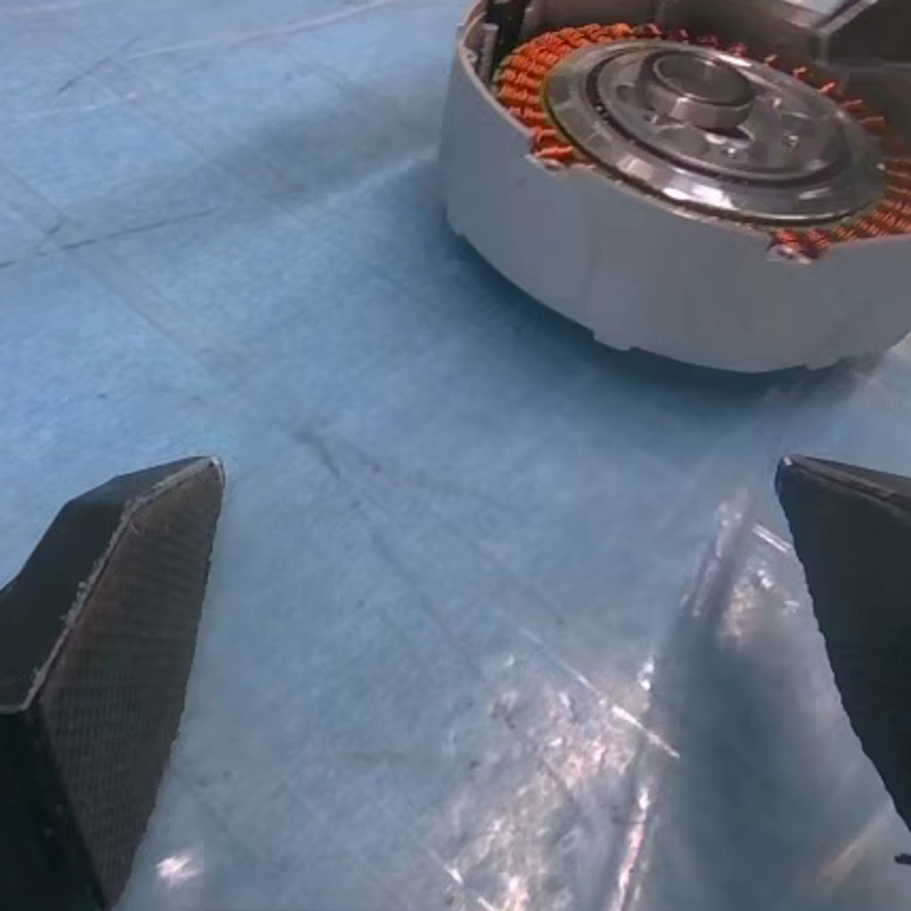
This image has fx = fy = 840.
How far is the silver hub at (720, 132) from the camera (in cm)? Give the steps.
Physical size ≈ 5.8 cm
Edges: (546, 81), (882, 180)
Apparent size = √((882 − 546)² + (180 − 81)²) = 350 px
Distance = focal length × physical size / apparent size = 840 × 5.8 / 350 = 13.9 cm
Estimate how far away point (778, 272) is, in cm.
11.4
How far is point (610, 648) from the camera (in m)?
0.109
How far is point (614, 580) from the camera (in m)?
0.117
